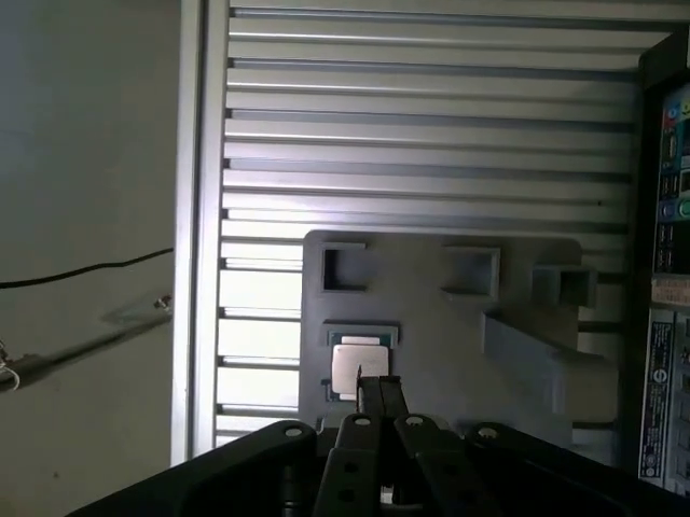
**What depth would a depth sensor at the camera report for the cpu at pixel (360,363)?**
320mm

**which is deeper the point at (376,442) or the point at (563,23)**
The point at (563,23)

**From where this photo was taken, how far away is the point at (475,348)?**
334mm

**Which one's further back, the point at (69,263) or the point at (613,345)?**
The point at (69,263)

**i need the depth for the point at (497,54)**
331mm

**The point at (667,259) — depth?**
301mm

